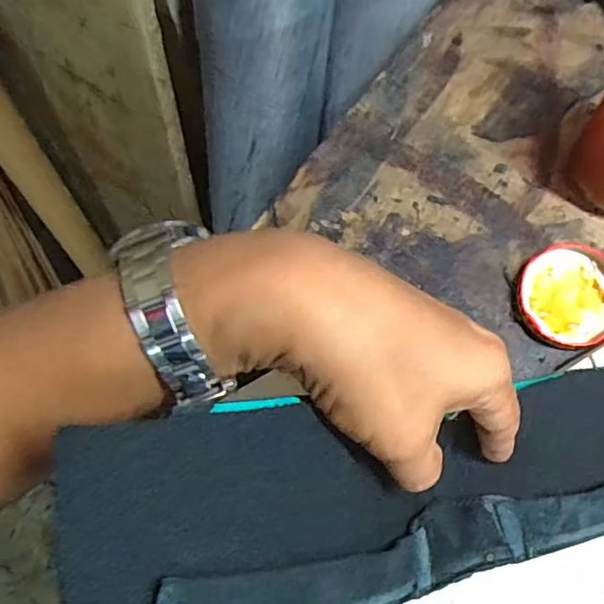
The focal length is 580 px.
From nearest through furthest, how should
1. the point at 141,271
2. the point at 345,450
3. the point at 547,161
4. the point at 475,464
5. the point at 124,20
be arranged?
the point at 141,271, the point at 345,450, the point at 475,464, the point at 547,161, the point at 124,20

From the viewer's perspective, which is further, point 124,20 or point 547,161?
point 124,20

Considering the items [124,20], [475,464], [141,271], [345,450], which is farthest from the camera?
[124,20]

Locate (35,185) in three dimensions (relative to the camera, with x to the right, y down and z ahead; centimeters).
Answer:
(-28.1, -11.6, 68.8)

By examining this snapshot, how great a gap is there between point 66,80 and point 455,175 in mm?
429

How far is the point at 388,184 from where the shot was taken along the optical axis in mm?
358

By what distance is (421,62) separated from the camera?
386 millimetres

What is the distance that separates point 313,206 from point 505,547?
0.218m

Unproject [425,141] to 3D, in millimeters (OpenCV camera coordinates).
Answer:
(77, -93, 366)

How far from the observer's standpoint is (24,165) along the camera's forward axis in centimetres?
66.4

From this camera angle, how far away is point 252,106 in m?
0.499

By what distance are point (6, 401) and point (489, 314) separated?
0.806 ft

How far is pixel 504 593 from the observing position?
0.250m

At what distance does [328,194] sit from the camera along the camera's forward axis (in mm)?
358

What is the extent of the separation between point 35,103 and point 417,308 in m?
0.652

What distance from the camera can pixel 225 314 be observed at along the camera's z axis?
0.548 ft

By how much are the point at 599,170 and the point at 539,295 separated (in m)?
0.073

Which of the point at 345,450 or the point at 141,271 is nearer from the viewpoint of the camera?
the point at 141,271

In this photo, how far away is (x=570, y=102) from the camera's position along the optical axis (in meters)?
0.367

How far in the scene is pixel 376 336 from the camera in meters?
0.173

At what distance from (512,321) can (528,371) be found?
0.030 meters

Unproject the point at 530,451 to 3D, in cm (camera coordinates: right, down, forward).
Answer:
(11.3, 7.4, 26.5)
